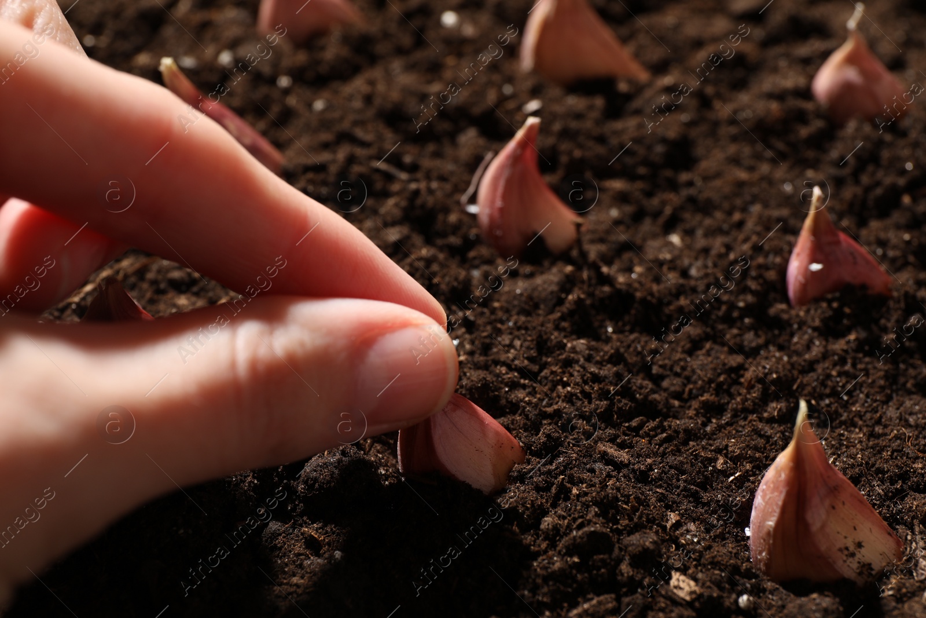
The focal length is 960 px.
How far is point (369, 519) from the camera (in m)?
0.127
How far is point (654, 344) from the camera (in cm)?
14.9
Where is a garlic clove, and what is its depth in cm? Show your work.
Position in the image: (816, 518)
Edges: (775, 460), (860, 585)
Span in pixels = sqrt((860 - 775)^2 + (585 - 460)^2) = 151 px
Physical span: about 1.9 cm
Depth = focal length * physical span / span in pixels = 960 * 1.9 / 151 = 12.1 cm
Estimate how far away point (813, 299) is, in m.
0.152
